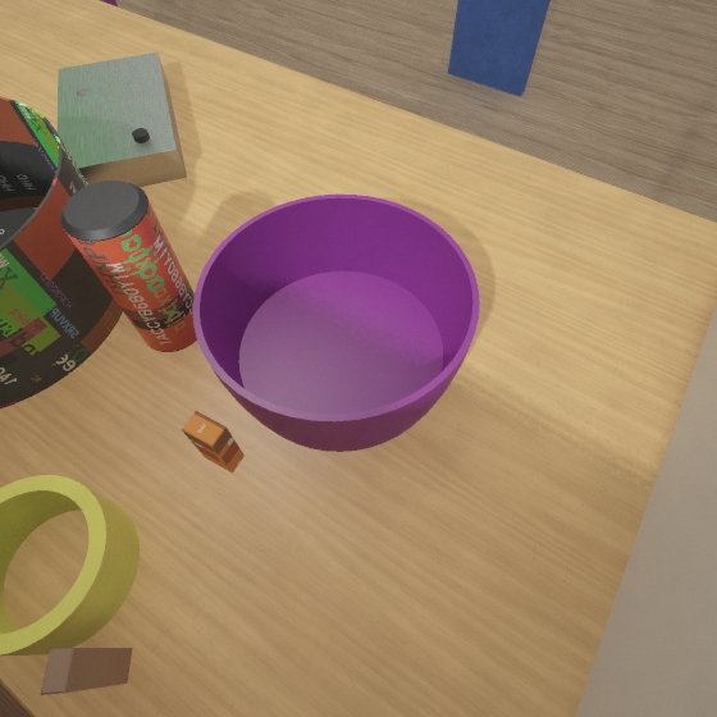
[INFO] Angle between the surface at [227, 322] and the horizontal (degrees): 81°
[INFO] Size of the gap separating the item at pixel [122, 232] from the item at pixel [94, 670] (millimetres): 208 millimetres
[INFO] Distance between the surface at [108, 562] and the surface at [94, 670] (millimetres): 53 millimetres
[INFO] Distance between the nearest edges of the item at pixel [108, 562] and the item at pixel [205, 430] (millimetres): 61 millimetres
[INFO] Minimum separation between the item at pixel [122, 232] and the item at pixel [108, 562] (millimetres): 119 millimetres
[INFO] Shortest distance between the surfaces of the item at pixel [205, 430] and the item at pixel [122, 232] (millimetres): 88 millimetres
